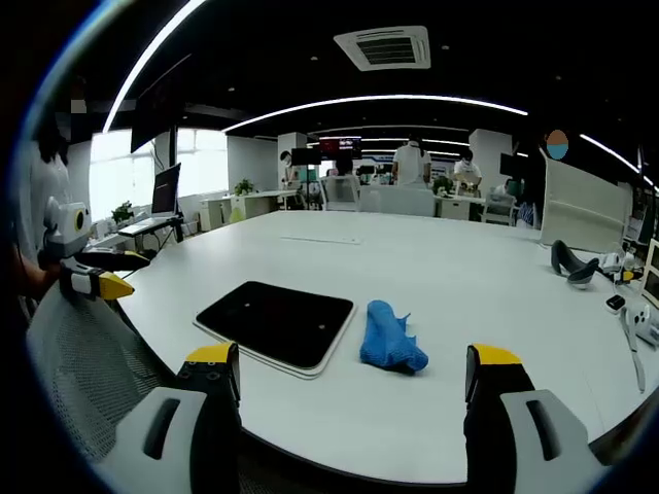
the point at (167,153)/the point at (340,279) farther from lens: the point at (167,153)
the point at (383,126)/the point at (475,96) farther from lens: the point at (383,126)
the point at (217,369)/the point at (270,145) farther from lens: the point at (270,145)
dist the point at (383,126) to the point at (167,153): 18.4 ft
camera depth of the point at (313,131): 19.1 ft
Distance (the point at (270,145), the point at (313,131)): 5.1 ft
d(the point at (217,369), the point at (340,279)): 1.2 ft
